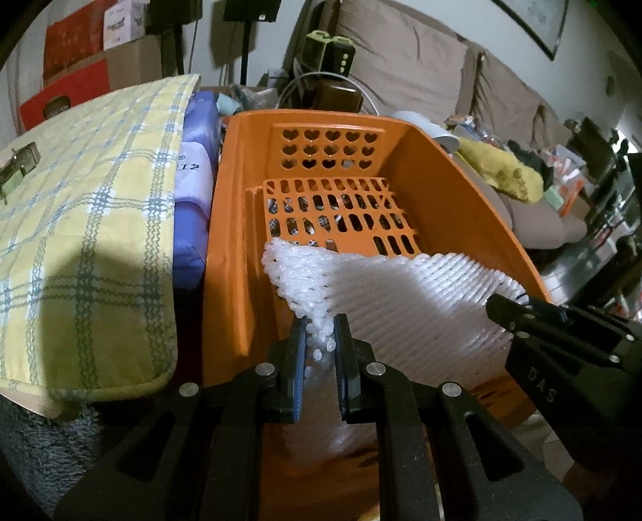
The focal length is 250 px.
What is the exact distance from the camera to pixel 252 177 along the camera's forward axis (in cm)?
27.7

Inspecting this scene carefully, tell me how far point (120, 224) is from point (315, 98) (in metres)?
0.344

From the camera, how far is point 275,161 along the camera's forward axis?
28.4 centimetres

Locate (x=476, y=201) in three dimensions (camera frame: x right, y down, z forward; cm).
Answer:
(15.2, -5.5, 20.0)

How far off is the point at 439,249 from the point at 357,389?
0.219 metres

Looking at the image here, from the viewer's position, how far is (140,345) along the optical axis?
0.218ft

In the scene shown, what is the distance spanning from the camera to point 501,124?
783 mm

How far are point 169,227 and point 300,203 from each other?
188mm

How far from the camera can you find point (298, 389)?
71mm

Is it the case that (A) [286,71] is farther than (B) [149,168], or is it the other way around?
(A) [286,71]

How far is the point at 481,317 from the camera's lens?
0.148 m

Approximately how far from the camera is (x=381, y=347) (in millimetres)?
136

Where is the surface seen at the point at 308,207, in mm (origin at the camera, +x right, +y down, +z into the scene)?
(-11, -55, 263)

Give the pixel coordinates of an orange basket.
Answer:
(474, 209)

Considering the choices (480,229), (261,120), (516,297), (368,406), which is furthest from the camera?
(261,120)

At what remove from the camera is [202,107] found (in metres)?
0.203

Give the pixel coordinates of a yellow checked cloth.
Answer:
[88,192]

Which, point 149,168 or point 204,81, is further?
point 204,81

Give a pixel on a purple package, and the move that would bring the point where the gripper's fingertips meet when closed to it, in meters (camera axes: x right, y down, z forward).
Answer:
(193, 192), offset (-0.070, -0.071, -0.007)

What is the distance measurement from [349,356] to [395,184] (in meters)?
0.279
